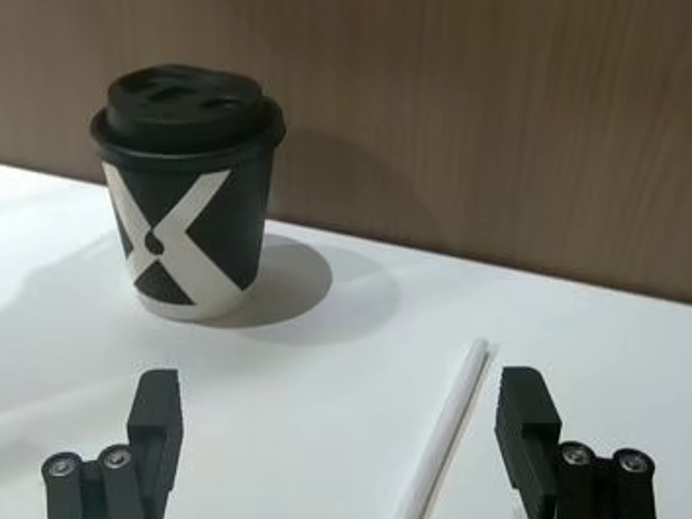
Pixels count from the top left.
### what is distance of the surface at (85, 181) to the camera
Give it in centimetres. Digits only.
51.2

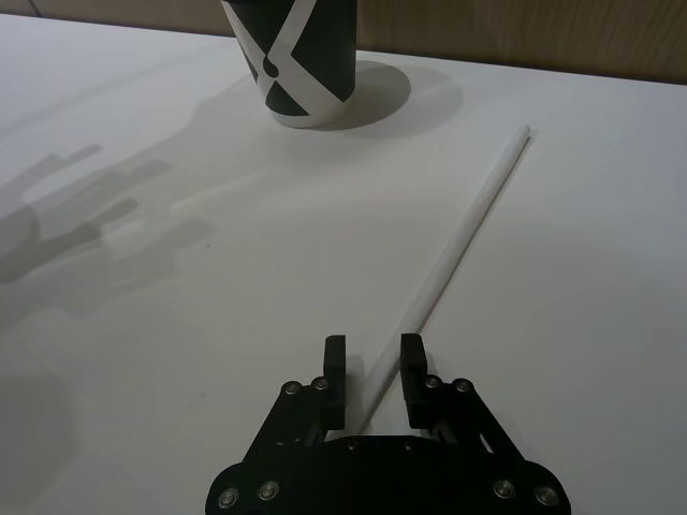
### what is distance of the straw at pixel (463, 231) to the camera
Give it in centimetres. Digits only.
22.4

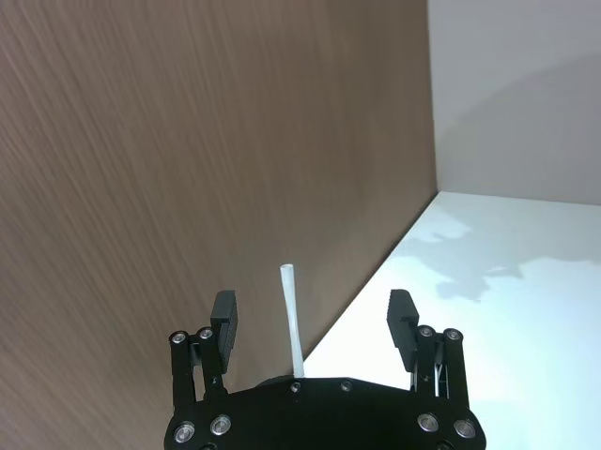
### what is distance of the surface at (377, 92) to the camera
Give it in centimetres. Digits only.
50.4

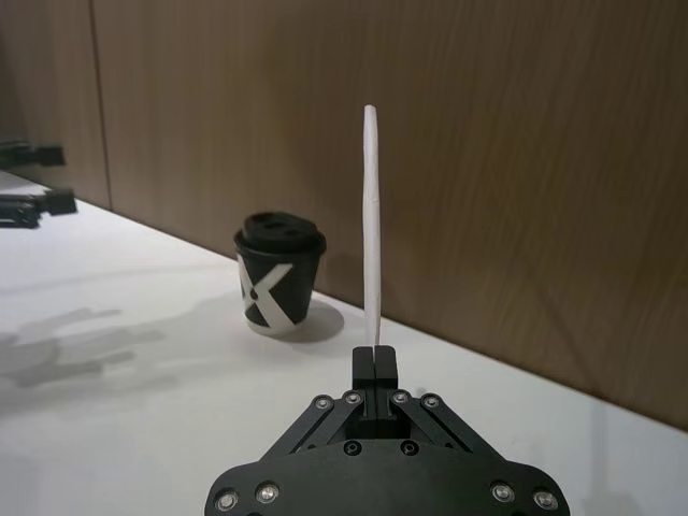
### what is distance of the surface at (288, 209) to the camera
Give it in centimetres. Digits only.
51.5

